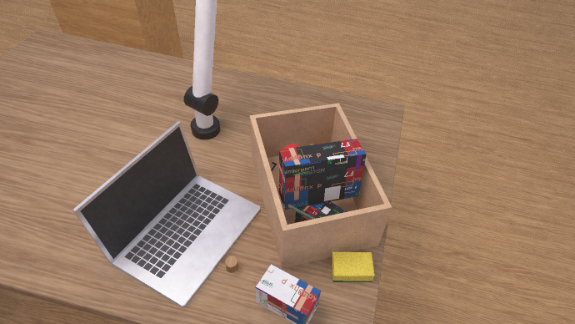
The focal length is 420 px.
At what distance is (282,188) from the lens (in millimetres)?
1025

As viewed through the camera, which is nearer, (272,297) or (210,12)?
(272,297)

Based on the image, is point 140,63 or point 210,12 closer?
point 210,12

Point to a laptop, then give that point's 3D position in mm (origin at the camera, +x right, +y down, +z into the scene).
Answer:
(165, 219), at (-313, 147, 1110)

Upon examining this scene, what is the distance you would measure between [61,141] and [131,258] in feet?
1.630

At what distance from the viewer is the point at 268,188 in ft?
3.330

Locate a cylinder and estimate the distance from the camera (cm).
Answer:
(232, 264), 100.6 cm

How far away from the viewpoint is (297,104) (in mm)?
1448

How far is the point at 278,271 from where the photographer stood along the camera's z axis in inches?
37.04

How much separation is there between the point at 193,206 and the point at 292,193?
29.1 cm

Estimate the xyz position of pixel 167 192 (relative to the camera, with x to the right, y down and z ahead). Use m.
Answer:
(-0.309, 0.079, 1.116)

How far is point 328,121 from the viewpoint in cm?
122.4

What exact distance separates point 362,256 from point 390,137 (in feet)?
1.590

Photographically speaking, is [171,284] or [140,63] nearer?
[171,284]

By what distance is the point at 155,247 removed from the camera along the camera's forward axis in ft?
3.458

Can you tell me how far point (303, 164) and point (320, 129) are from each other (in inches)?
11.84

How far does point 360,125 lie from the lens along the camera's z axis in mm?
1386

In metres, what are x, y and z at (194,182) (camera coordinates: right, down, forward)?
(-0.257, 0.057, 1.193)

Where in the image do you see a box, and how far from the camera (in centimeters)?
(287, 296), 90.3 centimeters

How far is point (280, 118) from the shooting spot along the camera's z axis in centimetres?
116.7
